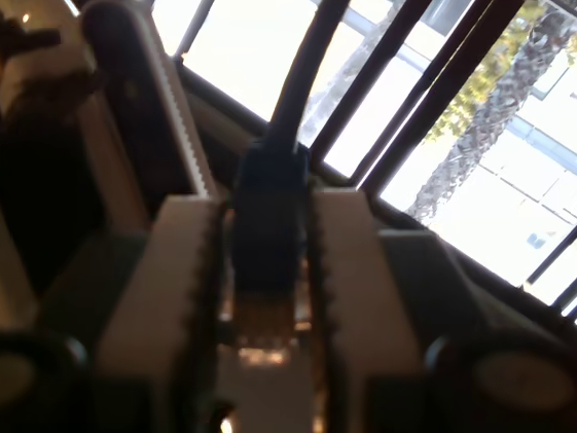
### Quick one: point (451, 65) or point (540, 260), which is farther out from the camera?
point (540, 260)

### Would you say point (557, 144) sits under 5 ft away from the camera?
No

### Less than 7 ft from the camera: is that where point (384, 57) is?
No

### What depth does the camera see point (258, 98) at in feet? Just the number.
10.4

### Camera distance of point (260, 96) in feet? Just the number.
10.4

